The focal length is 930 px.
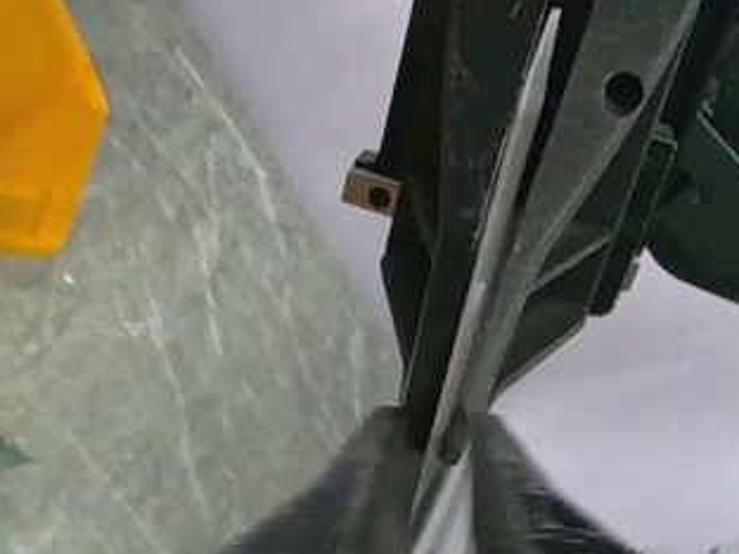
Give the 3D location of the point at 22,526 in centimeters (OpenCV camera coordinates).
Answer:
(-13.0, 9.5, 35.6)

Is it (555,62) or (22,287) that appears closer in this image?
(555,62)

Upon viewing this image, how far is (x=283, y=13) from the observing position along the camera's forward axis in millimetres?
688

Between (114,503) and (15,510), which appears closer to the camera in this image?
(15,510)

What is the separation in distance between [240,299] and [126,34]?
0.18 meters

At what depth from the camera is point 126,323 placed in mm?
459

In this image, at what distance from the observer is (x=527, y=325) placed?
0.700 ft

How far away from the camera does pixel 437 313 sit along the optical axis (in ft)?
0.57

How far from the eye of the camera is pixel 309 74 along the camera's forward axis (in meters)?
0.70

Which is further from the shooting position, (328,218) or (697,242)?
(328,218)

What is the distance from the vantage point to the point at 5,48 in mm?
397

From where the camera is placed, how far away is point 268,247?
23.94 inches

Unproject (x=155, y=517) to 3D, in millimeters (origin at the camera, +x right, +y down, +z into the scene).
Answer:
(-94, 107, 414)

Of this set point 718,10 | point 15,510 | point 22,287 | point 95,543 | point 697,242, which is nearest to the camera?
point 718,10

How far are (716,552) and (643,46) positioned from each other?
12.32 inches

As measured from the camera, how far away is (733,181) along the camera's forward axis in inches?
10.72

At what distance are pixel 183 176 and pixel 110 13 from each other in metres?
0.11

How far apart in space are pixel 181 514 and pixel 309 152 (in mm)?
355

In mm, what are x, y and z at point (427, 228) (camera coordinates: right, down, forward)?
(13, -11, 208)

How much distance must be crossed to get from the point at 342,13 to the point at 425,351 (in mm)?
542

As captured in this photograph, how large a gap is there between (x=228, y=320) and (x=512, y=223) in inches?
14.42

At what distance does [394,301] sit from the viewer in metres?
0.21

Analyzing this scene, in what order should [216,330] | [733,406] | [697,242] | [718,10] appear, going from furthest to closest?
[733,406] > [216,330] > [697,242] > [718,10]
